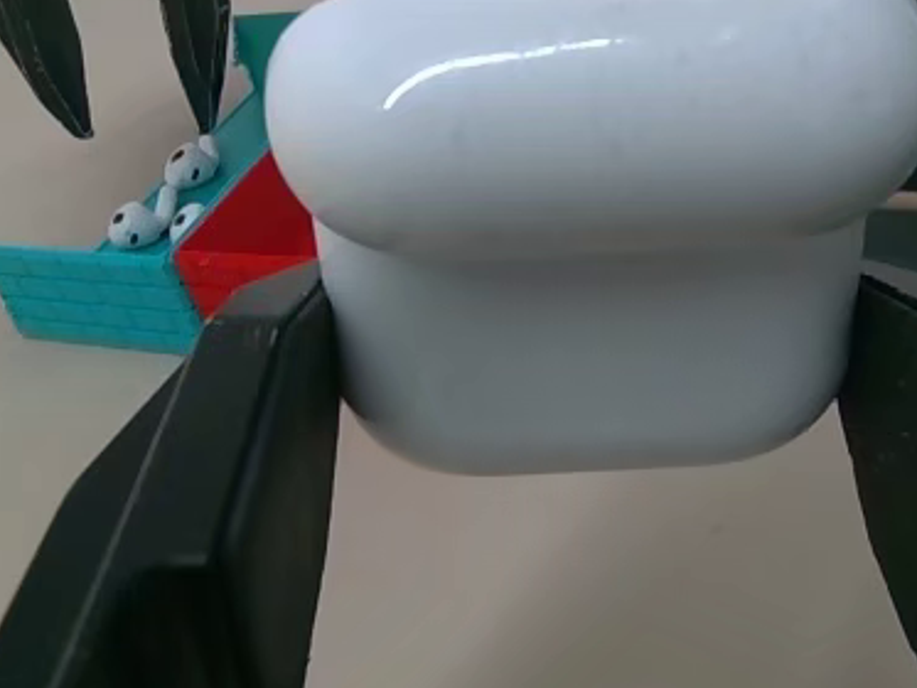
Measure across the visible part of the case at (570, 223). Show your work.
Real span ~ 4.6 cm
Edge pixels: (317, 239), (879, 205)
Span in pixels = sqrt((879 - 317)**2 + (239 - 205)**2) = 563 px
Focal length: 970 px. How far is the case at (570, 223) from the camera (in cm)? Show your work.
Depth = focal length * real span / span in pixels = 970 * 4.6 / 563 = 7.9 cm
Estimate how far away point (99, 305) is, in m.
0.26
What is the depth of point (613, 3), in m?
0.07
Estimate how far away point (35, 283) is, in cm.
25.9
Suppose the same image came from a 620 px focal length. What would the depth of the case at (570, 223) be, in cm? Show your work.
Depth = focal length * real span / span in pixels = 620 * 4.6 / 563 = 5.1 cm
